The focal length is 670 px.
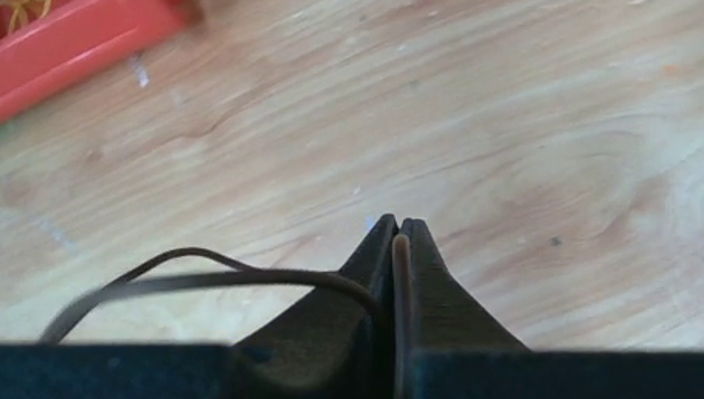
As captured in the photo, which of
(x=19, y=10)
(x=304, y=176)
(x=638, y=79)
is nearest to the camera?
(x=638, y=79)

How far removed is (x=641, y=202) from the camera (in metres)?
0.227

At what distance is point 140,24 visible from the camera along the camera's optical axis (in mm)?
273

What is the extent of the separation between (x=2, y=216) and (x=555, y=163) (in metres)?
0.268

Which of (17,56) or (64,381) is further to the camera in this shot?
(17,56)

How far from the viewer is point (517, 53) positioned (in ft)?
0.805

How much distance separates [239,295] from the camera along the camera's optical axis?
11.51 inches

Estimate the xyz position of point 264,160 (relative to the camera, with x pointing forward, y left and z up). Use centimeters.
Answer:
(28.9, 3.6, 1.7)

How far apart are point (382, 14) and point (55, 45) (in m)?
0.134

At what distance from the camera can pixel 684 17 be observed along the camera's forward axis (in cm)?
22.1

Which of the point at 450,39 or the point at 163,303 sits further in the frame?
the point at 163,303

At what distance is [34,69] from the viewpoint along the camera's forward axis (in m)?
0.290

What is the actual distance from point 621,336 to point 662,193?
52mm

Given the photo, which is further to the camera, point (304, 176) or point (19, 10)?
point (19, 10)

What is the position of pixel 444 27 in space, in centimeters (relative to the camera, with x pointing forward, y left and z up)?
(25.7, -3.7, 6.8)

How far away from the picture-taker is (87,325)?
32.5 cm

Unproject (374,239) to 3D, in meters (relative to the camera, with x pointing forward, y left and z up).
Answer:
(0.132, -0.005, -0.008)

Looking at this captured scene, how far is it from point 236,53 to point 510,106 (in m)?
0.124

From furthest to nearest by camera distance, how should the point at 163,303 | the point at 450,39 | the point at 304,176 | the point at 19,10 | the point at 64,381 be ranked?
the point at 19,10
the point at 163,303
the point at 304,176
the point at 450,39
the point at 64,381

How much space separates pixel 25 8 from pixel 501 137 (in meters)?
0.238

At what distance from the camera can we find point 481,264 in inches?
9.85

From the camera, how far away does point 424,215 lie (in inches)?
10.23

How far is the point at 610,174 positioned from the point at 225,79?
0.549 ft
